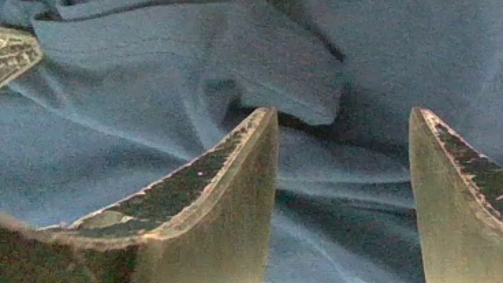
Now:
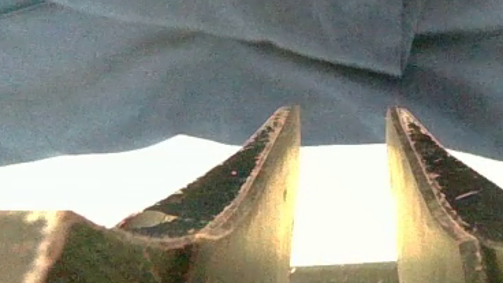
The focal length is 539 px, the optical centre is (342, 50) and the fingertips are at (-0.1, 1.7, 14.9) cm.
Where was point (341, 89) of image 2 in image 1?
[318, 240]
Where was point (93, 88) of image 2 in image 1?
[63, 188]
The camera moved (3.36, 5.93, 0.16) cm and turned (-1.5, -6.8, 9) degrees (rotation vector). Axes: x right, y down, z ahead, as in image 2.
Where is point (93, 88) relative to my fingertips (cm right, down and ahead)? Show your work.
Same point in image 1: (63, 188)
Lens distortion: small
Corrected for the turn = (63, 188) rotated by (1.5, 6.8, -9) degrees = (163, 201)
Disparity in y = 201 - 88 = 113 px
Pixels from centre = 201 - 50 = 151 px
Depth = (focal length · move down - pixels from centre · move ahead) / disparity = (539 · 5.93 - 151 · 0.16) / 113 = (3196.27 - 24.16) / 113 = 3172.11 / 113 = 28.1 cm
Right of the camera = (x - centre x) · depth / focal length = (93 - 342) · 28.1 / 539 = -13.0 cm
Down from the camera = (y - centre y) · depth / focal length = (88 - 50) · 28.1 / 539 = 2.0 cm
From the fingertips = (right, down, depth) - fingertips = (-13.0, 2.0, 28.1) - (-0.1, 1.7, 14.9) = (-12.9, 0.3, 13.2) cm
If I closed now, would that point be between the fingertips? no
